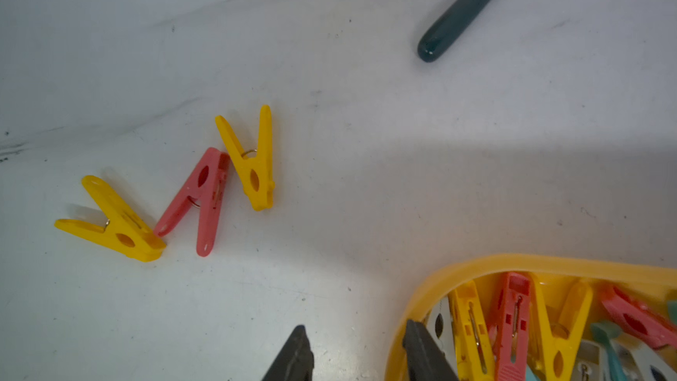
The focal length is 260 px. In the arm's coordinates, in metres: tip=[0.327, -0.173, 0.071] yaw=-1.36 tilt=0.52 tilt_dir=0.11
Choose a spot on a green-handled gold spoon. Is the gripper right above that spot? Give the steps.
Green-handled gold spoon: pixel (462, 9)
Spot straight below the gripper: (343, 282)
Gap right in the image ≈ 0.069 m
Gap up in the image ≈ 0.149 m
Image right, in the arm's axes = (cos(yaw), sin(yaw)) = (cos(-1.36), sin(-1.36)) = (0.209, -0.978)
Image up, in the arm's axes = (-sin(yaw), cos(yaw)) = (0.978, 0.209)
Move = gap right × image right + gap up × image up = 0.069 × (0.209, -0.978) + 0.149 × (0.978, 0.209) = (0.160, -0.036) m
Goal = tip + move = (0.327, -0.173) + (0.160, -0.036) = (0.487, -0.209) m
Distance to move = √(0.160² + (-0.036)²) = 0.164 m
Lined up (within 0.02 m)? 0.164 ≥ 0.02, so no
